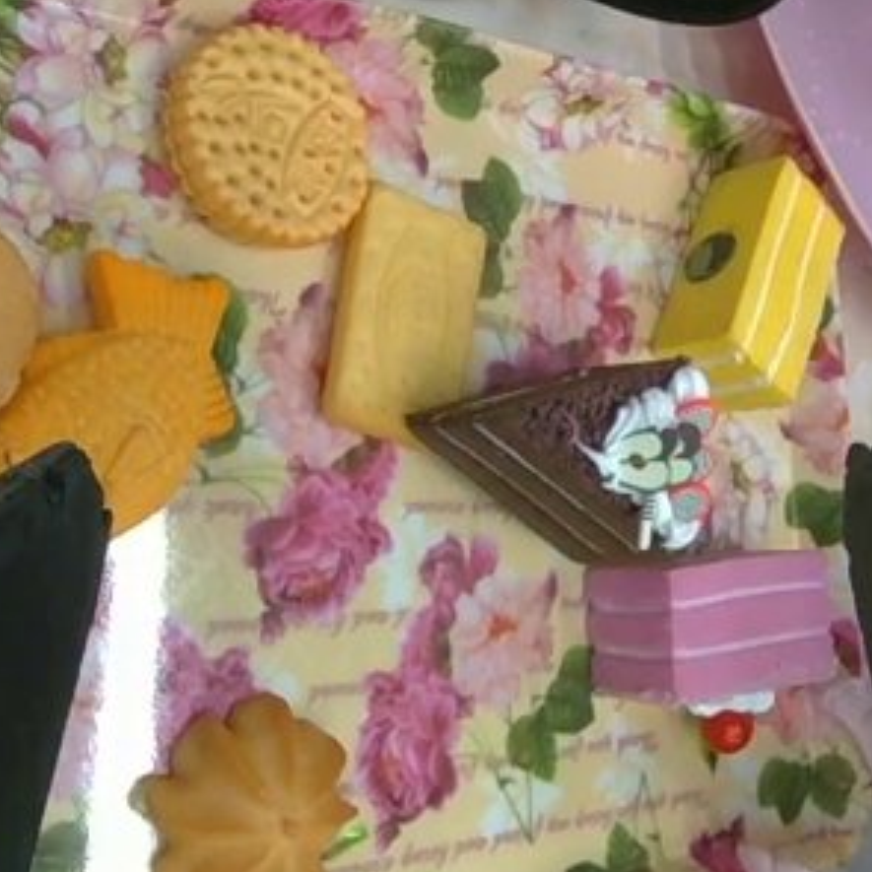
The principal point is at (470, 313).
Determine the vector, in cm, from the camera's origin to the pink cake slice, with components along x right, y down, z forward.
[5.6, 7.4, 30.4]
